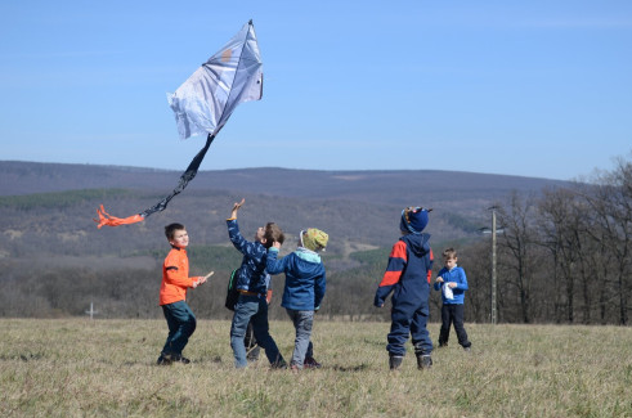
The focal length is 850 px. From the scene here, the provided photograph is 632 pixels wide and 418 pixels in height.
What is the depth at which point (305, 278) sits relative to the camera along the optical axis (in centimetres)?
942

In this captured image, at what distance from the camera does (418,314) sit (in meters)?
9.40

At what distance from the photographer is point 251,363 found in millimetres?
9982

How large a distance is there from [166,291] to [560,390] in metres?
5.01

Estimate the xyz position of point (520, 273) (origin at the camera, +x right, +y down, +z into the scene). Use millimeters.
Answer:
(15330, 4822, 63050)

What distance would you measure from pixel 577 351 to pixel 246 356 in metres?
5.36

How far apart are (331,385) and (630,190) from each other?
171ft

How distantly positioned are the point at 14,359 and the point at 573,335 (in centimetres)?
1105

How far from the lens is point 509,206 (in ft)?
210

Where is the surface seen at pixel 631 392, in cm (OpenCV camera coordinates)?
(267, 156, 707)

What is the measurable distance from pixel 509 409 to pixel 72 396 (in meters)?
3.32

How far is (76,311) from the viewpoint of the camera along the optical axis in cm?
7689

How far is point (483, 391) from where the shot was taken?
7.01m

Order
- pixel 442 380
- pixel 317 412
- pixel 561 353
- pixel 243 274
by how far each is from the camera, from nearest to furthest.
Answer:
pixel 317 412, pixel 442 380, pixel 243 274, pixel 561 353

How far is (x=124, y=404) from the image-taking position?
20.9ft

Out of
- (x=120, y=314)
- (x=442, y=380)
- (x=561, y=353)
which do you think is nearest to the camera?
(x=442, y=380)

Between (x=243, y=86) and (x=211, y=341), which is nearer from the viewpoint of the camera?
(x=243, y=86)

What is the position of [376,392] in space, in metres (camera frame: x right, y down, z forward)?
(0.49, 1.48, 6.82)

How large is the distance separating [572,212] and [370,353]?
51.9 metres

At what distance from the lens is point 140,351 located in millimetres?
12495

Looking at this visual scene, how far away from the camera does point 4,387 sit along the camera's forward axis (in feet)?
22.7

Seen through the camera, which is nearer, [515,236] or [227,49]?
[227,49]

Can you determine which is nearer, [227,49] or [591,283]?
[227,49]
